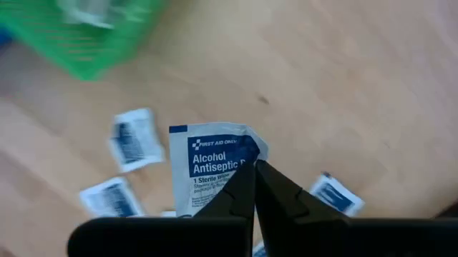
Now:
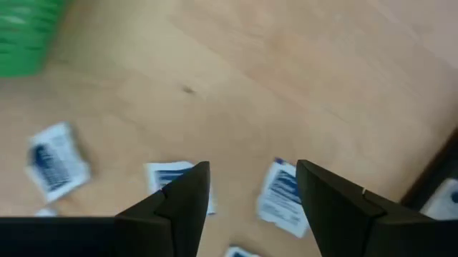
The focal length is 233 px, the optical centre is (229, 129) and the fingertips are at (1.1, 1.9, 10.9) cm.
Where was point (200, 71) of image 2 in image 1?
[278, 85]
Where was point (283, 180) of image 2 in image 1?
[326, 191]
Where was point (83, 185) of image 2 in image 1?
[154, 164]
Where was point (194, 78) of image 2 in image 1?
[271, 91]
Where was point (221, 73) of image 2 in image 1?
[296, 90]
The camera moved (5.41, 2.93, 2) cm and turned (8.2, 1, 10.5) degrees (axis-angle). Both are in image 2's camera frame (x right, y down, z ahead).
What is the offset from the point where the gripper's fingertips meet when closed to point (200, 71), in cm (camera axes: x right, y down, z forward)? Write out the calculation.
Match in image 1: (278, 85)
Lens distortion: small
Corrected for the turn = (278, 85) rotated by (-8.2, -1, -10.5) degrees = (267, 111)
Parallax in x = 267 − 200 = 67 px
Pixels from centre = 267 − 229 = 38 px
Depth = (focal length × move right − pixels from centre × move ahead) ÷ parallax = (233 × 5.41 − 38 × 2) ÷ 67 = (1260.53 − 76) ÷ 67 = 1184.53 ÷ 67 = 17.7 cm
Right of the camera = (x − centre x) × depth ÷ focal length = (200 − 229) × 17.7 ÷ 233 = -2.2 cm
Down from the camera = (y − centre y) × depth ÷ focal length = (71 − 129) × 17.7 ÷ 233 = -4.4 cm
Offset = (right, down, depth) − fingertips = (-2.2, -4.4, 17.7) − (1.1, 1.9, 10.9) = (-3.3, -6.3, 6.8) cm
Is that point where the fingertips would close? no
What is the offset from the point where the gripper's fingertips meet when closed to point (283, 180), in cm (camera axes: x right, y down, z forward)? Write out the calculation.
Match in image 1: (326, 191)
Lens distortion: small
Corrected for the turn = (326, 191) rotated by (-8.2, -1, -10.5) degrees = (339, 208)
Parallax in x = 339 − 283 = 56 px
Pixels from centre = 339 − 229 = 110 px
Depth = (focal length × move right − pixels from centre × move ahead) ÷ parallax = (233 × 5.41 − 110 × 2) ÷ 56 = (1260.53 − 220) ÷ 56 = 1040.53 ÷ 56 = 18.6 cm
Right of the camera = (x − centre x) × depth ÷ focal length = (283 − 229) × 18.6 ÷ 233 = 4.3 cm
Down from the camera = (y − centre y) × depth ÷ focal length = (180 − 129) × 18.6 ÷ 233 = 4.1 cm
Offset = (right, down, depth) − fingertips = (4.3, 4.1, 18.6) − (1.1, 1.9, 10.9) = (3.2, 2.2, 7.7) cm
Is that point where the fingertips would close? no
